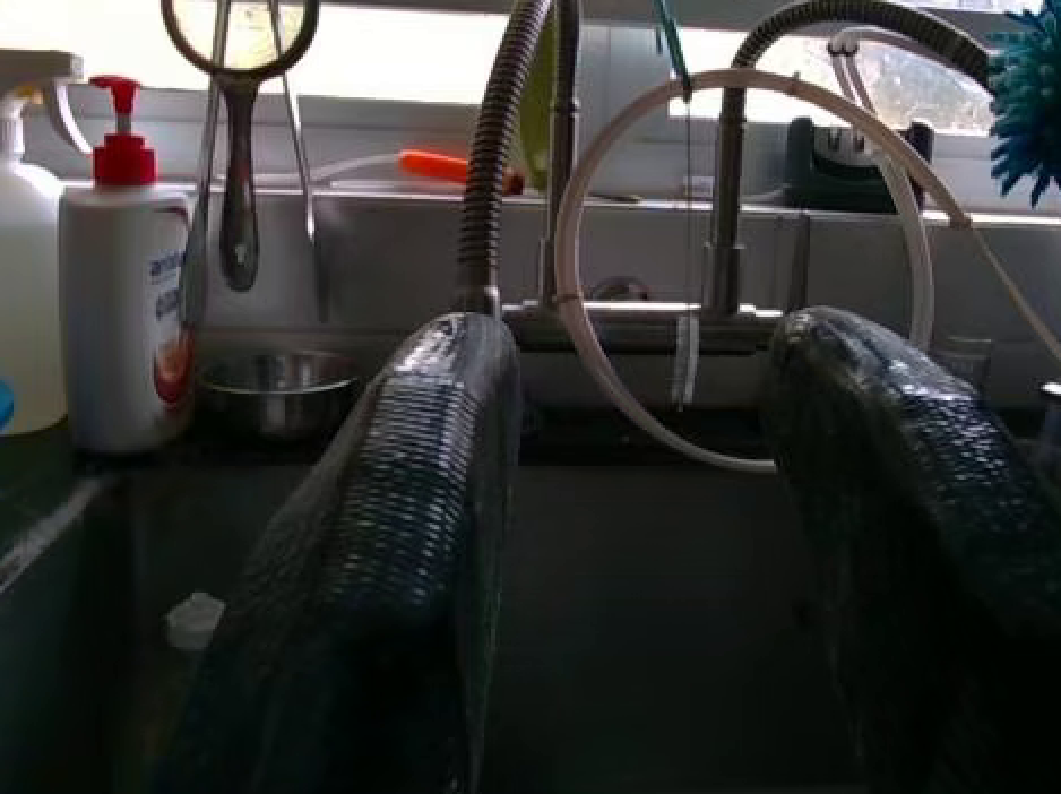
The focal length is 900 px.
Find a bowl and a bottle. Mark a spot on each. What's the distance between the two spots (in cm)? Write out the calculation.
Bowl: pixel (261, 397), depth ≈ 48.0 cm
Bottle: pixel (125, 227), depth ≈ 44.9 cm
Difference across the image ≈ 10.6 cm
Depth difference = 48.0 - 44.9 = 3.1 cm
Distance = sqrt(difference across the image^2 + depth difference^2) = sqrt(10.6^2 + 3.1^2) = 11.0 cm
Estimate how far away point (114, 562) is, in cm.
44.5
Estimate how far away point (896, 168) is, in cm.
54.2
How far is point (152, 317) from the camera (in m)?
0.46
